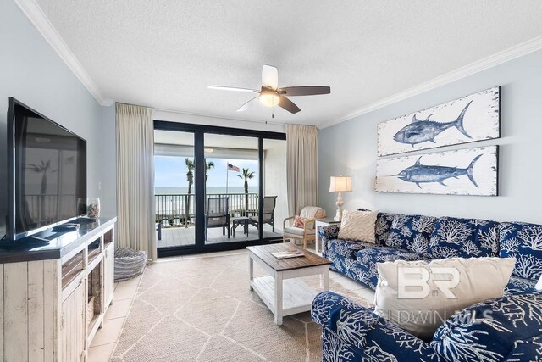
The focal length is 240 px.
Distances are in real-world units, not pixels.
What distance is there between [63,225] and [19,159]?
2.94ft

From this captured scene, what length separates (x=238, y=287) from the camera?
9.78 ft

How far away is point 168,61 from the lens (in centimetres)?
258

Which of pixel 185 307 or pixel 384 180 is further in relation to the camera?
pixel 384 180

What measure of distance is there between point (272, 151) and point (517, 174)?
4.02 meters

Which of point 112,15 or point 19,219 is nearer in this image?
point 19,219

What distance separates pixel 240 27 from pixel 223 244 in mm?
3751

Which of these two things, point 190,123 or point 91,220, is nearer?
point 91,220

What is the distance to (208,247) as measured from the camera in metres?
4.61

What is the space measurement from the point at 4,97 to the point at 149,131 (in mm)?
2534

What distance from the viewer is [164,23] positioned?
1997mm

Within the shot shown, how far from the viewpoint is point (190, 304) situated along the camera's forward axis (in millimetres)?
2576

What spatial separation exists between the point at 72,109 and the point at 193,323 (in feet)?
8.53

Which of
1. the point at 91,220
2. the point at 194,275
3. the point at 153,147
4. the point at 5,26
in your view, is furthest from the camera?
the point at 153,147

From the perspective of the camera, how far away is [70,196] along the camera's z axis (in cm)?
205

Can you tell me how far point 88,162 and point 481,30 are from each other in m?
4.47

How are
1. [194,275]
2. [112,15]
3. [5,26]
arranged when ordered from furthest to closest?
[194,275] > [112,15] > [5,26]

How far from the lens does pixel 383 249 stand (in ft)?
9.73

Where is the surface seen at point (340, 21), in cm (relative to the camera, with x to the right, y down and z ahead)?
(57, -130, 198)

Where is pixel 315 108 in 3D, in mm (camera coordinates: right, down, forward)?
(773, -1252, 4230)

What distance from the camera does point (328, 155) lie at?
5.16m

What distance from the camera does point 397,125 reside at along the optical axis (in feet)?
11.8

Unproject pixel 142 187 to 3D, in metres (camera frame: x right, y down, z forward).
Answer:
(-2.10, 0.11, 3.99)
